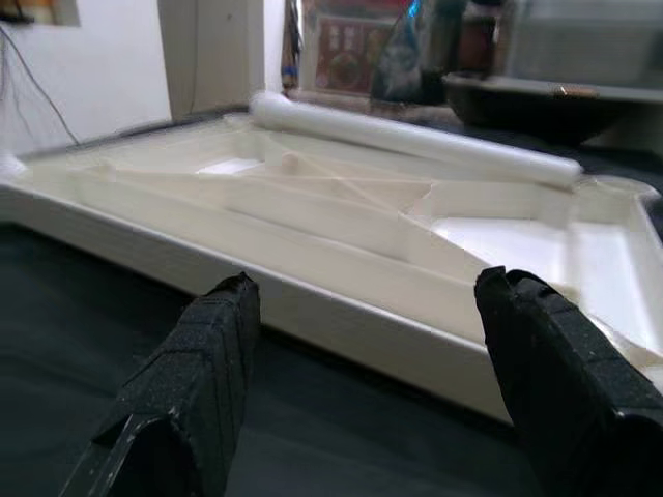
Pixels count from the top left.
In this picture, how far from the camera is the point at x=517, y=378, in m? Estimated at 0.082 m.
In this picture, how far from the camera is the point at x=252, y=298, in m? Estimated at 0.099 m.
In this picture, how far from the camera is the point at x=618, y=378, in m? Estimated at 0.063 m.
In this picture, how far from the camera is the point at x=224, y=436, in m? Estimated at 0.074 m.
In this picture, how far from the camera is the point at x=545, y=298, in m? Estimated at 0.081 m.
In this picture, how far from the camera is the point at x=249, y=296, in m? Estimated at 0.097 m.
